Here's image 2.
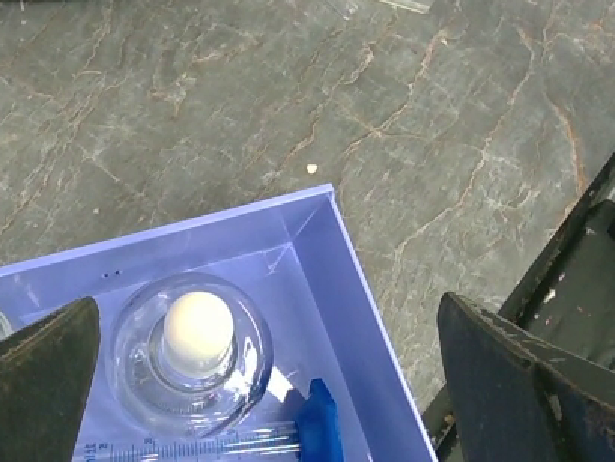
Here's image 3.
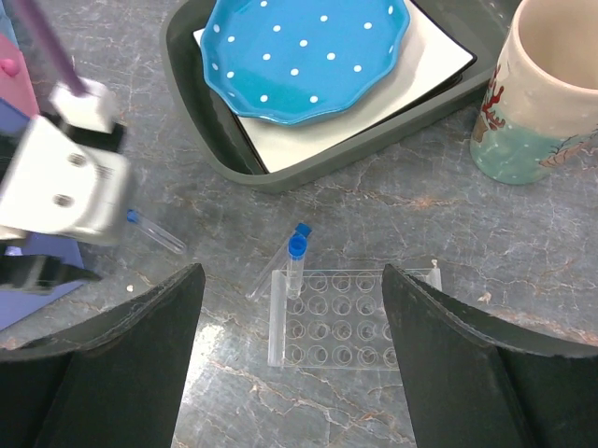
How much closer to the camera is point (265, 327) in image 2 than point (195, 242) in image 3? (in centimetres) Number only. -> 7.4
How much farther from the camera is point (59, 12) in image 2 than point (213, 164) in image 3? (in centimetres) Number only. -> 5.5
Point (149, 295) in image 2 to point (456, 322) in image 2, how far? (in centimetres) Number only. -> 17.4
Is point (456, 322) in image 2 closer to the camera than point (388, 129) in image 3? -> yes
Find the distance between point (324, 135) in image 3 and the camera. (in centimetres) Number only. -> 33.3
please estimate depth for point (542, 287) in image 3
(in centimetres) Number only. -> 29.3
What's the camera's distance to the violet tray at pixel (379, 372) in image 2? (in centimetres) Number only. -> 29.1
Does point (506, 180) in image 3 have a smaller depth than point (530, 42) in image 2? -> yes
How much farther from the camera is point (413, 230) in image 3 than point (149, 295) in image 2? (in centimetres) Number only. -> 5.3
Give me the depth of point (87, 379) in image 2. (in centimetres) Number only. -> 13.8
